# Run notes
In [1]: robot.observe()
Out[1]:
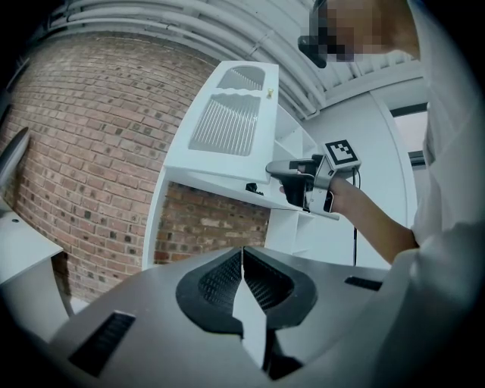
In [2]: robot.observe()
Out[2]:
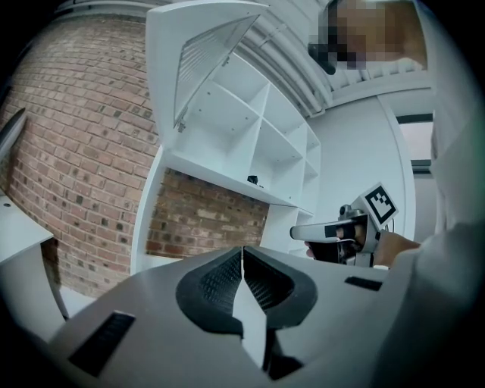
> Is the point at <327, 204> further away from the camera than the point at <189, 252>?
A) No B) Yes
B)
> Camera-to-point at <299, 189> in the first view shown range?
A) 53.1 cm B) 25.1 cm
B)
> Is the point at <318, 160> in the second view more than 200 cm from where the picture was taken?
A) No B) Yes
A)
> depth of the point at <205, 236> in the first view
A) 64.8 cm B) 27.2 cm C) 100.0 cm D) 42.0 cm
A)
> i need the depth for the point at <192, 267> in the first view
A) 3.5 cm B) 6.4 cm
B)
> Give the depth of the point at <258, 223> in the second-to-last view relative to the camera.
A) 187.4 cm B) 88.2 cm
B)
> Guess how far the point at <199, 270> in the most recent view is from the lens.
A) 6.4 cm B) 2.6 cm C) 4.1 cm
A)
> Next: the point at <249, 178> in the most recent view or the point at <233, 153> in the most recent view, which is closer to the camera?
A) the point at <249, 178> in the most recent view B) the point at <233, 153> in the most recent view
B)
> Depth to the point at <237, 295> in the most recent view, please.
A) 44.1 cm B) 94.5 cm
A)
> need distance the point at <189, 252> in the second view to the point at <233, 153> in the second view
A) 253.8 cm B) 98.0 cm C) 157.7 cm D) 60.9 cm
D)
